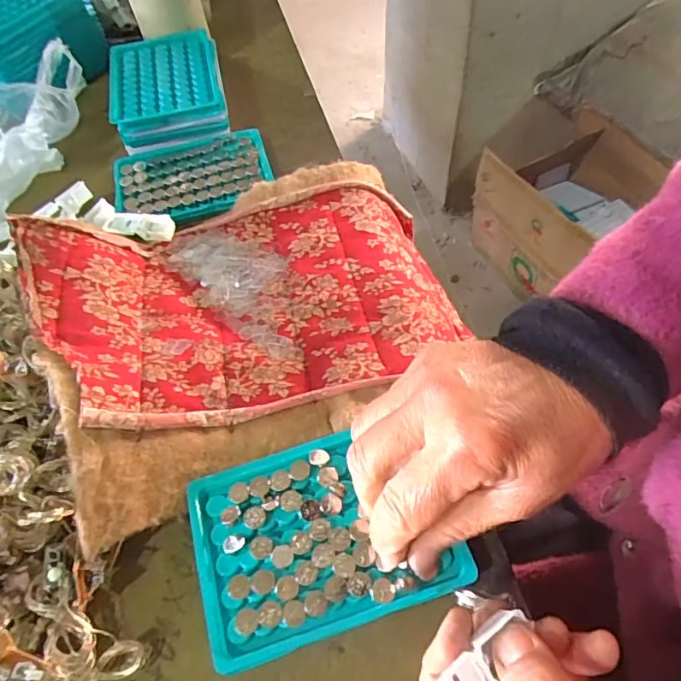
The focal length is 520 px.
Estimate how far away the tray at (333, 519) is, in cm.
27.5
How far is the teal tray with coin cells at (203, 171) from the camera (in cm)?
45.2
